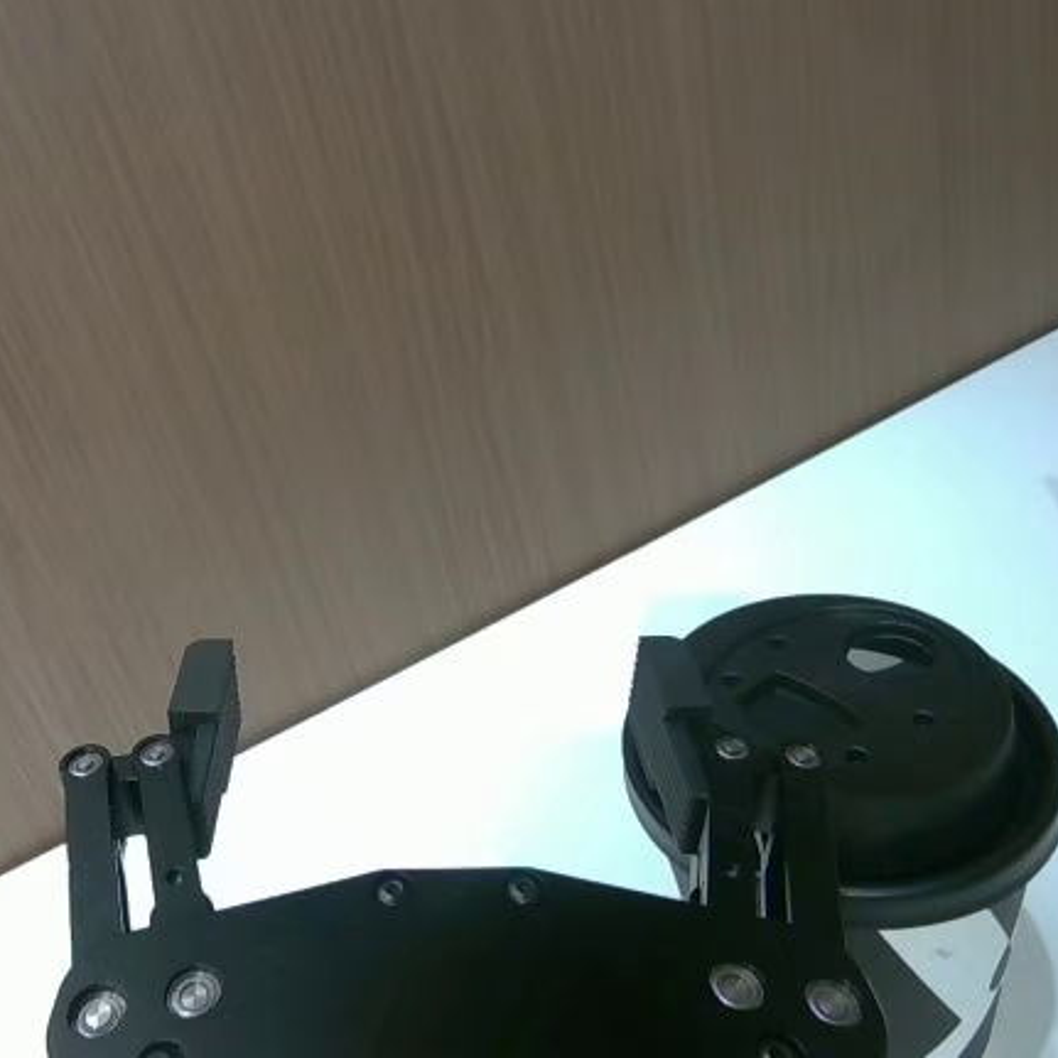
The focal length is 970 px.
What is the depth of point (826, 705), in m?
0.20
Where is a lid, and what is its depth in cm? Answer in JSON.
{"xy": [938, 749], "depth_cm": 18.6}
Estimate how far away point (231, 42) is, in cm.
32.9
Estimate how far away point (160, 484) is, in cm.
36.4
